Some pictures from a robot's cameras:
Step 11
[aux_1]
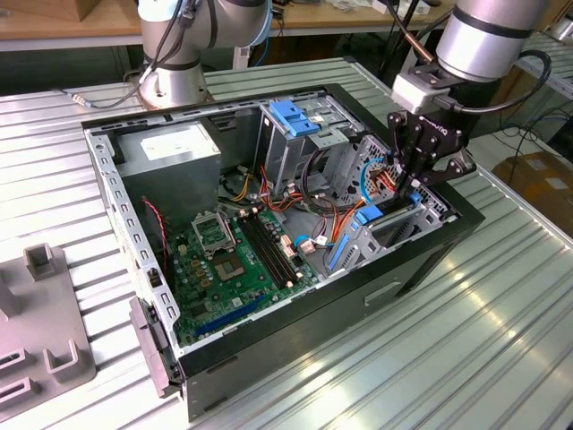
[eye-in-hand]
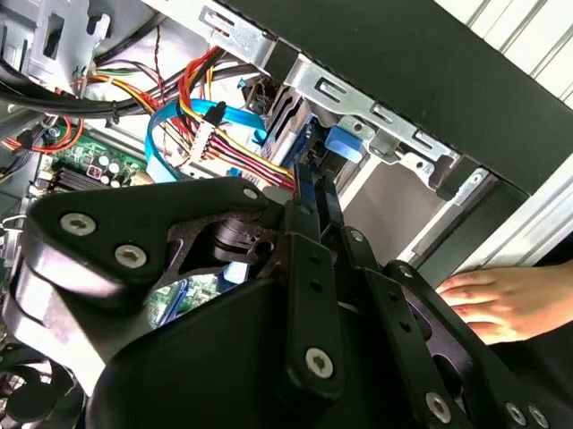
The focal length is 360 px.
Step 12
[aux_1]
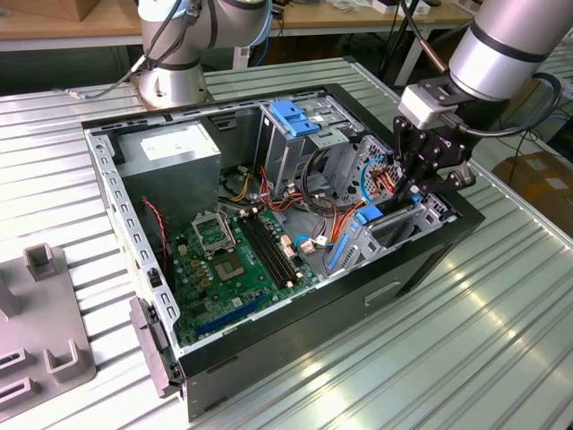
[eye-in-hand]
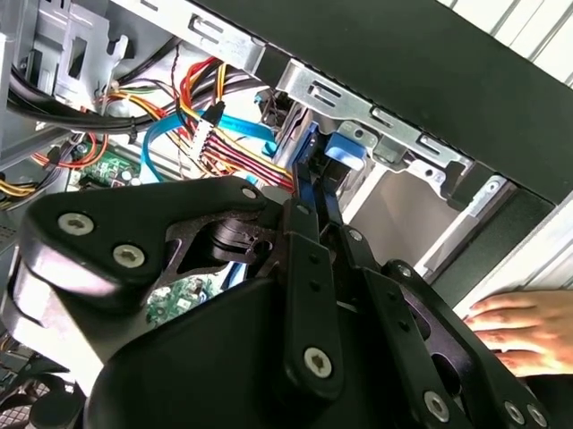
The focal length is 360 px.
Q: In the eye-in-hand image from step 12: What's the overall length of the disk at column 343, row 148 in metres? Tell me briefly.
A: Roughly 0.017 meters at its longest.
